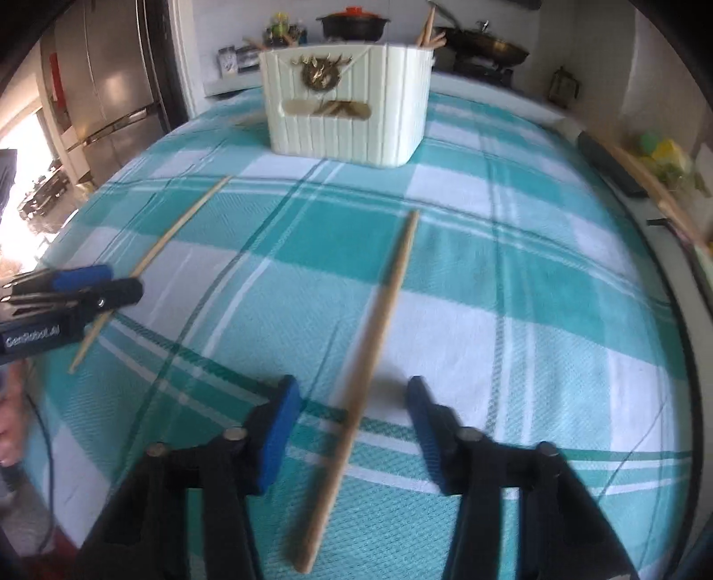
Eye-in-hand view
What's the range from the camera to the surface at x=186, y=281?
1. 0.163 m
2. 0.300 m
1. 0.163 m
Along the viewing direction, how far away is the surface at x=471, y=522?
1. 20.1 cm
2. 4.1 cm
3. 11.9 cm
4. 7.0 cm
2. 4.1 cm
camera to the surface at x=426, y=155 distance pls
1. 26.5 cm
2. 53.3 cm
1. 26.5 cm
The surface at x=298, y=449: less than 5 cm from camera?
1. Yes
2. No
2. No
